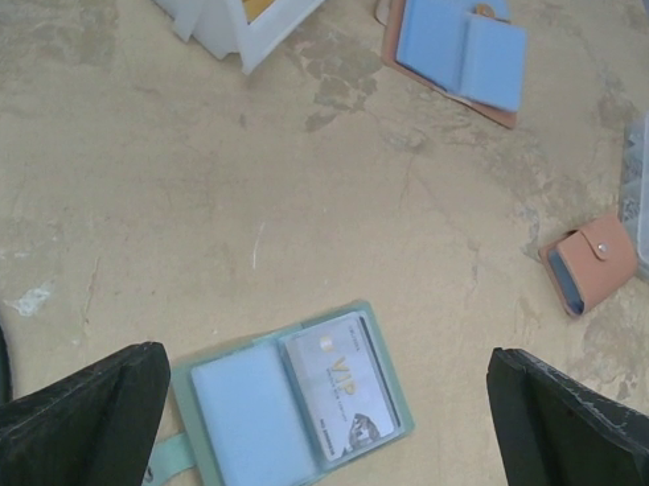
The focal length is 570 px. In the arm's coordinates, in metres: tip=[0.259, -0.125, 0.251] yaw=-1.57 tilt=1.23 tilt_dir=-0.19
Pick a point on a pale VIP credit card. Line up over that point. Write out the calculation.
Pale VIP credit card: pixel (341, 384)
Where the gripper would land: (154, 418)
Gap right in the image ~ 0.121 m
Gap up in the image ~ 0.027 m
Image right, in the arm's axes = (cos(yaw), sin(yaw)) = (cos(-1.57), sin(-1.57)) = (0.001, -1.000)
Image up, in the arm's axes = (-sin(yaw), cos(yaw)) = (1.000, 0.001)
Move = gap right * image right + gap up * image up = 0.121 * (0.001, -1.000) + 0.027 * (1.000, 0.001) = (0.027, -0.121) m
Goal = tip + move = (0.259, -0.125) + (0.027, -0.121) = (0.286, -0.246) m
Length of the move = sqrt(0.027**2 + (-0.121)**2) = 0.124 m
Lined up already (within 0.02 m)? 0.124 >= 0.02, so no
